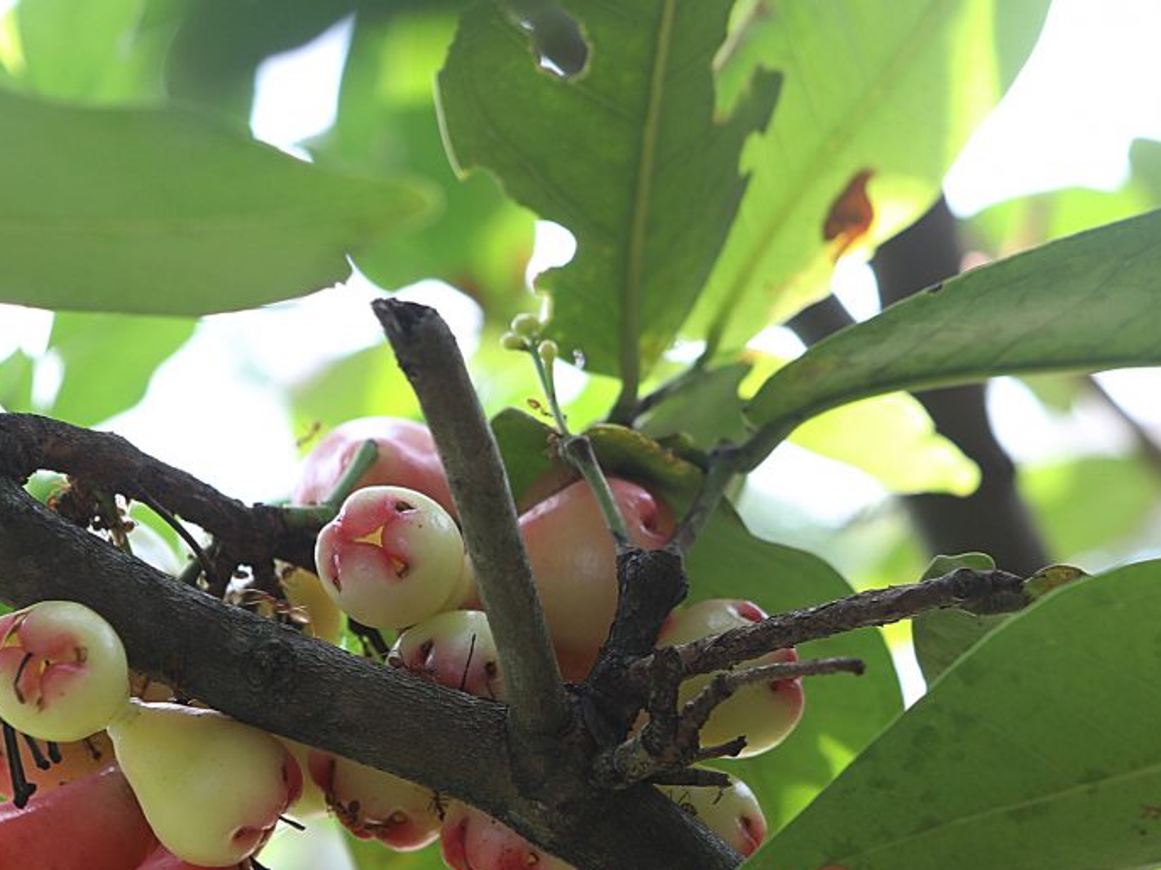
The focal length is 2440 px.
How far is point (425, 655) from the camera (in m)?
0.54
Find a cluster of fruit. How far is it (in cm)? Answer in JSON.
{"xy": [203, 774], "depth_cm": 52.4}
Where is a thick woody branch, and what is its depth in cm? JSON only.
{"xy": [481, 510], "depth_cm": 47.3}
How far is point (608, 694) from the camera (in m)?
0.51
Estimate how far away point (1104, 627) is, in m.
0.48
